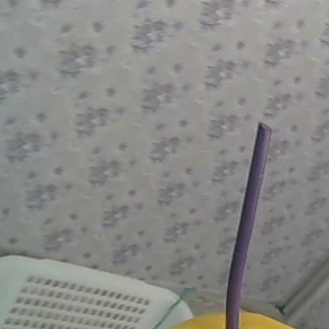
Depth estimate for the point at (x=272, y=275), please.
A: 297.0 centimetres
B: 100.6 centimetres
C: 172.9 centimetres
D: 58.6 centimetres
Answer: B: 100.6 centimetres
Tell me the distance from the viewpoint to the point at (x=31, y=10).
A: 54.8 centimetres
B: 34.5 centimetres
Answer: A: 54.8 centimetres
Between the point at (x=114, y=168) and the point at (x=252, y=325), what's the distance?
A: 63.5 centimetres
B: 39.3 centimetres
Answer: A: 63.5 centimetres
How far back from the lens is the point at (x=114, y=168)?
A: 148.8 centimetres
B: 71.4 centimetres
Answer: B: 71.4 centimetres
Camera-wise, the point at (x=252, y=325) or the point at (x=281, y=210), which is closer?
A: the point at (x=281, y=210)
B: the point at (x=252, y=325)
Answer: B: the point at (x=252, y=325)
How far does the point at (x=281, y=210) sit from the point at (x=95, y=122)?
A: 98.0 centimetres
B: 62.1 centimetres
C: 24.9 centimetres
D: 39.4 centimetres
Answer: D: 39.4 centimetres
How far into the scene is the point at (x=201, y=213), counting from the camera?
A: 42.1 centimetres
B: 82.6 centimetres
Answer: B: 82.6 centimetres
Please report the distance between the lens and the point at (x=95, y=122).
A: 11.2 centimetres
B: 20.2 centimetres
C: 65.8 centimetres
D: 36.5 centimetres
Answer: C: 65.8 centimetres
